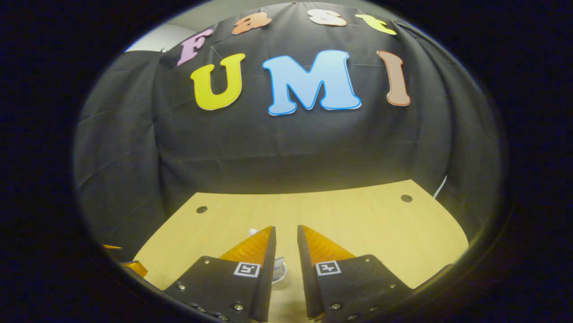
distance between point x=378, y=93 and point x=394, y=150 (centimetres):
28.1
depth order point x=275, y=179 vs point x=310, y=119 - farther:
point x=275, y=179
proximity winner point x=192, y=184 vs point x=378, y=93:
point x=378, y=93
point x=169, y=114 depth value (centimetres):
57.8
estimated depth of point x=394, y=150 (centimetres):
49.1
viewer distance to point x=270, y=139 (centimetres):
57.5
